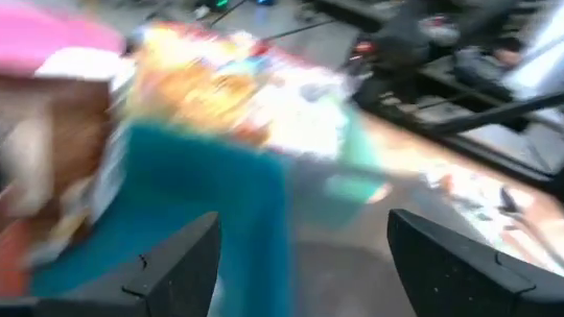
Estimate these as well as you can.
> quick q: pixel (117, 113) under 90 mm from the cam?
nope
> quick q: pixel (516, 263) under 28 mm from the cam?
nope
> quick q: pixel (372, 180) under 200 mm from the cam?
nope
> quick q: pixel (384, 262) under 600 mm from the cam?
yep
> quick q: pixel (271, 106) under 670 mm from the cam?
yep
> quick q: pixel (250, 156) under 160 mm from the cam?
nope
